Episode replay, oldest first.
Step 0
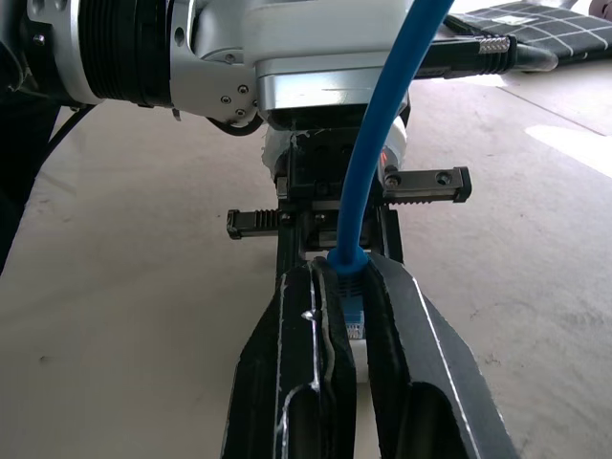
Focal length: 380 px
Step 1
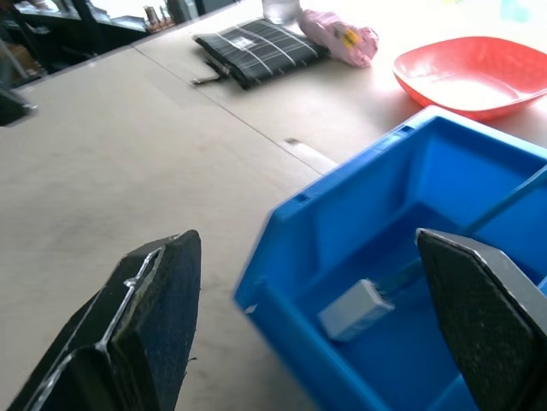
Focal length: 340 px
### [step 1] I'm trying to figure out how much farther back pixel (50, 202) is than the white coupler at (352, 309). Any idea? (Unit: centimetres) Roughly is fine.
approximately 18 cm

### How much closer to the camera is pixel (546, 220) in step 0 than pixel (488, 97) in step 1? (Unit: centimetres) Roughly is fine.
19 cm

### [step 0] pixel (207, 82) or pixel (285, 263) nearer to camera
pixel (285, 263)

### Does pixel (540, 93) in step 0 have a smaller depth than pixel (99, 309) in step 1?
no

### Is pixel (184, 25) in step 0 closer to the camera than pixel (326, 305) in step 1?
yes

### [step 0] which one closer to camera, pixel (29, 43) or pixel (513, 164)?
pixel (29, 43)

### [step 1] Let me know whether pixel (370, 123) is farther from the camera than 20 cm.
yes

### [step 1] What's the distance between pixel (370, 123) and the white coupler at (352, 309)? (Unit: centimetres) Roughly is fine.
approximately 24 cm

